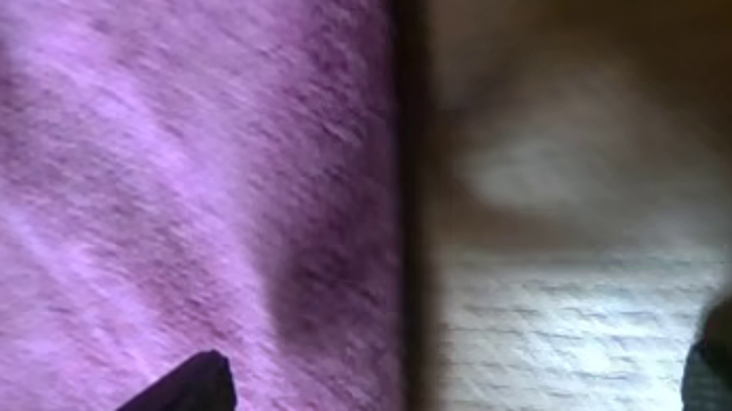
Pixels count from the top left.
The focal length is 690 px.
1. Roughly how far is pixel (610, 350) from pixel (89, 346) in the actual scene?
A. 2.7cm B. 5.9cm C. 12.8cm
C
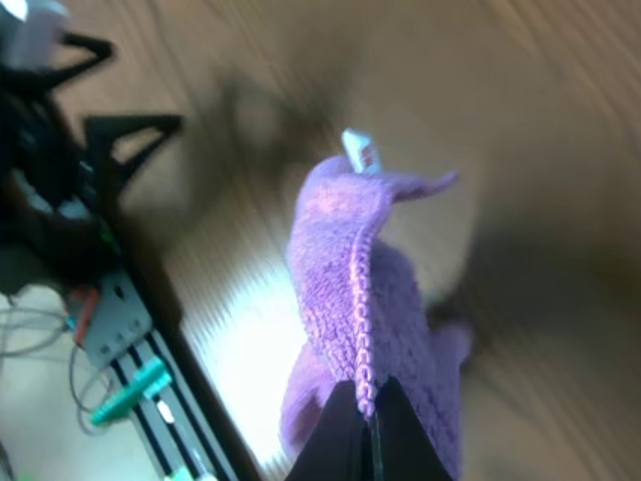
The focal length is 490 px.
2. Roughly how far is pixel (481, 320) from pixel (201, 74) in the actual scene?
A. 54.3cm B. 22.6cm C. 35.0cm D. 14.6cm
C
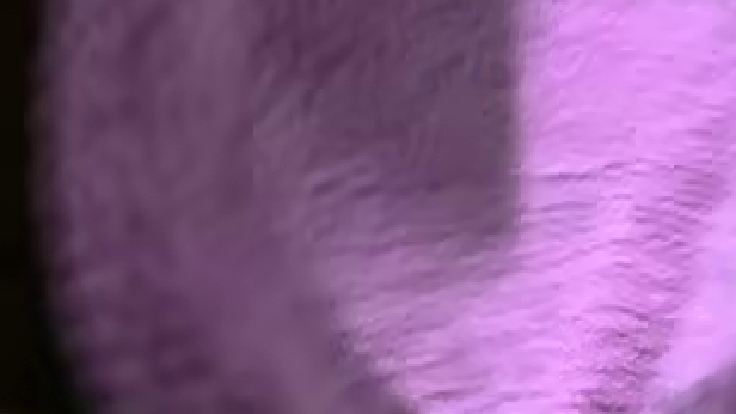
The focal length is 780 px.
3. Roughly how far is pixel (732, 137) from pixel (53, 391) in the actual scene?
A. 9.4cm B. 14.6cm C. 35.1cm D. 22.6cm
B
